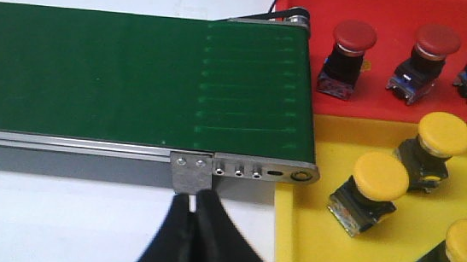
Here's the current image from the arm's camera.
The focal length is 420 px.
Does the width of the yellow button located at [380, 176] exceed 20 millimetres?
yes

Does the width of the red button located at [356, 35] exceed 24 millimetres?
yes

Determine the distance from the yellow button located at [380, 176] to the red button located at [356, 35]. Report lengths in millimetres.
about 141 millimetres

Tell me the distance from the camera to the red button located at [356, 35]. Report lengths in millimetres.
about 377 millimetres

